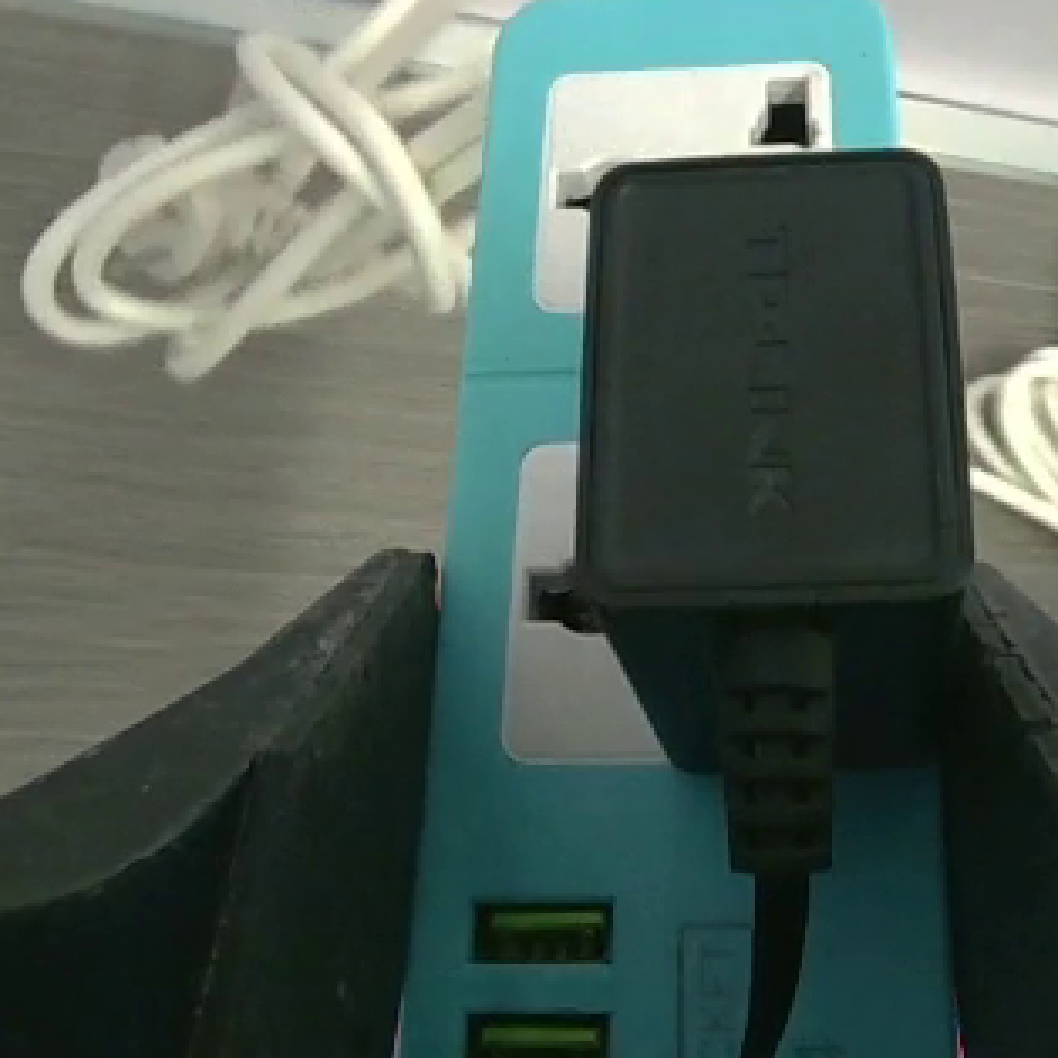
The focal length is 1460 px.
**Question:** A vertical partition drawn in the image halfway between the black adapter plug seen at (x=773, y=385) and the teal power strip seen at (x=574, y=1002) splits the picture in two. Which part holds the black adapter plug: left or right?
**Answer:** Right

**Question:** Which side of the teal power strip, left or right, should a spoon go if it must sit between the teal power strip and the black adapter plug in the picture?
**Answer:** Right

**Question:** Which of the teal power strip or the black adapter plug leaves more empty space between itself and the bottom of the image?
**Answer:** The black adapter plug

